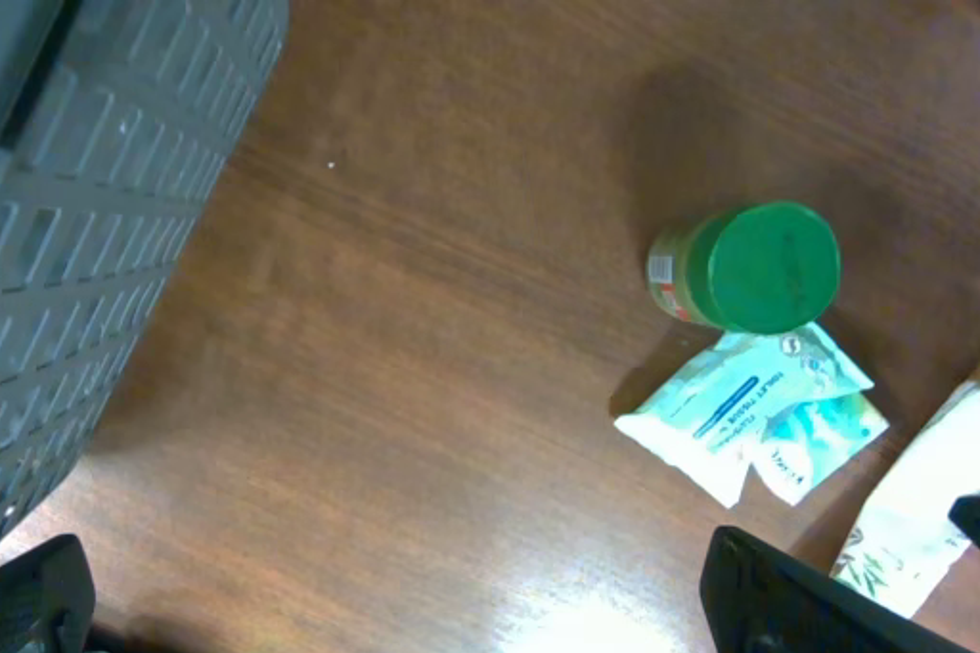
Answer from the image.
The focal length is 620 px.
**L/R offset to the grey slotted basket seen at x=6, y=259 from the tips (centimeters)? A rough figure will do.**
left: 11

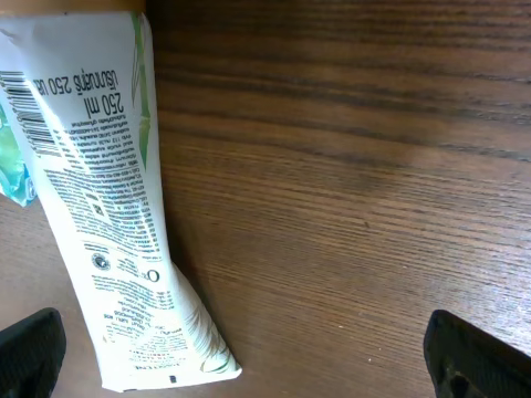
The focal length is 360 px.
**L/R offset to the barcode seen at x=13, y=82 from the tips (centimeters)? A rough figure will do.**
left: 6

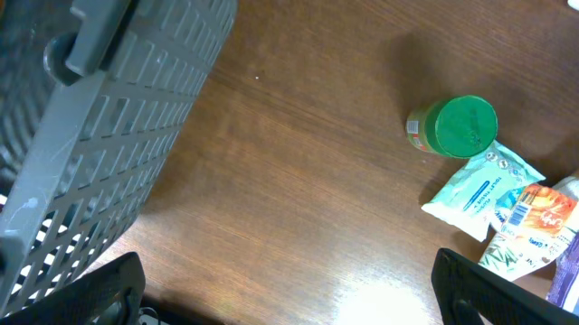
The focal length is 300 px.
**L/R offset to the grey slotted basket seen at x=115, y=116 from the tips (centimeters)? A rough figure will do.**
left: 10

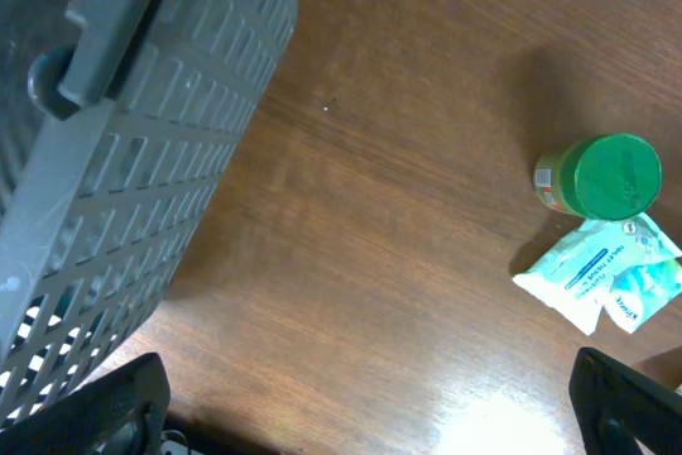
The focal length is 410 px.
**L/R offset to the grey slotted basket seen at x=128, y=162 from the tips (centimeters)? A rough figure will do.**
left: 11

